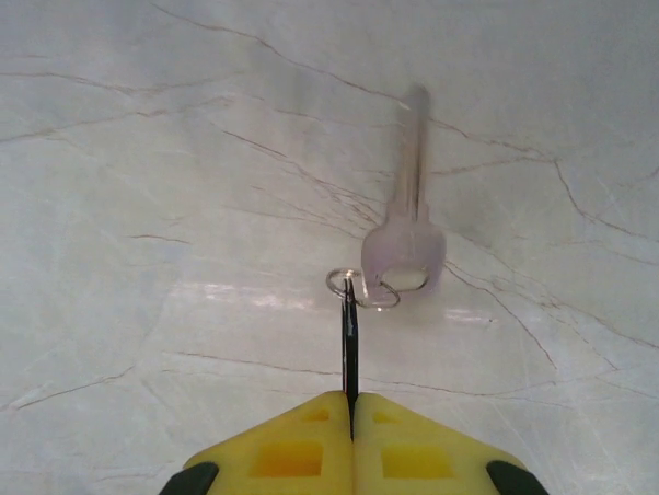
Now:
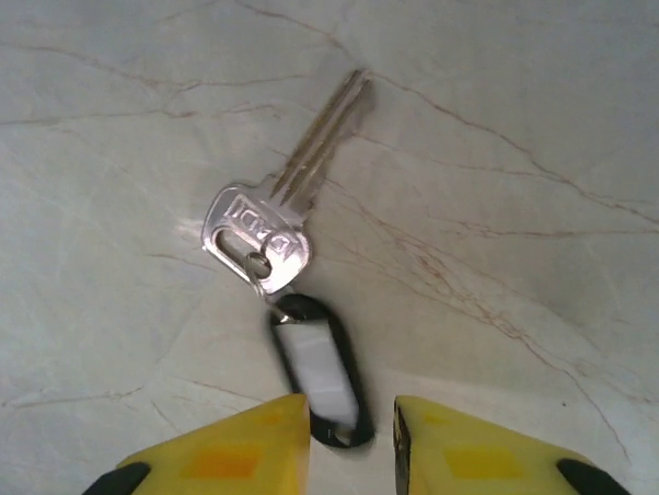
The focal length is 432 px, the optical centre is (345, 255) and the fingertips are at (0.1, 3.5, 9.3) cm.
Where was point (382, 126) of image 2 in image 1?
[308, 102]
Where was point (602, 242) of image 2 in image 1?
[488, 173]
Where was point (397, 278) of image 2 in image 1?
[337, 226]
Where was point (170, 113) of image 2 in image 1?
[144, 113]
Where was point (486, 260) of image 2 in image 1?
[404, 200]
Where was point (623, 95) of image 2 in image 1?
[476, 57]
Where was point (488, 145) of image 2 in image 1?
[389, 107]
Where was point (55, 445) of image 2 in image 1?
[53, 442]
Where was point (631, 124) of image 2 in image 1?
[487, 77]
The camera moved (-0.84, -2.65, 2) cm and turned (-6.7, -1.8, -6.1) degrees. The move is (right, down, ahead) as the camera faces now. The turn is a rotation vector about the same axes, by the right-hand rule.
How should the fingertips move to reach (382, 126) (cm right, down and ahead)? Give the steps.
Match in image 1: (308, 102)
Lens distortion: small
Corrected for the turn = (308, 102) rotated by (6.7, 1.8, 6.1) degrees = (340, 40)
Shift in y = 40 - 126 = -86 px
Pixels from centre = 40 - 255 = -215 px
Depth = (focal length * move down - pixels from centre * move ahead) / shift = (432 * (-2.65) - (-215) * 2) / (-86) = (-1144.8 - (-430)) / (-86) = -714.8 / (-86) = 8.3 cm
Right of the camera = (x - centre x) * depth / focal length = (382 - 345) * 8.3 / 432 = 0.7 cm
Down from the camera = (y - centre y) * depth / focal length = (126 - 255) * 8.3 / 432 = -2.5 cm
Offset = (right, down, depth) - fingertips = (0.7, -2.5, 8.3) - (0.1, 3.5, 9.3) = (0.6, -6.0, -1.0) cm
Between the fingers? no
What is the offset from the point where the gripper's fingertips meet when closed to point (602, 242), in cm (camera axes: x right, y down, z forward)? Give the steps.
Match in image 1: (488, 173)
Lens distortion: small
Corrected for the turn = (488, 173) rotated by (6.7, 1.8, 6.1) degrees = (518, 135)
Shift in y = 135 - 242 = -107 px
Pixels from centre = 135 - 255 = -120 px
Depth = (focal length * move down - pixels from centre * move ahead) / shift = (432 * (-2.65) - (-120) * 2) / (-107) = (-1144.8 - (-240)) / (-107) = -904.8 / (-107) = 8.5 cm
Right of the camera = (x - centre x) * depth / focal length = (602 - 345) * 8.5 / 432 = 5.1 cm
Down from the camera = (y - centre y) * depth / focal length = (242 - 255) * 8.5 / 432 = -0.3 cm
Offset = (right, down, depth) - fingertips = (5.1, -0.3, 8.5) - (0.1, 3.5, 9.3) = (5.0, -3.8, -0.8) cm
Between the fingers? no
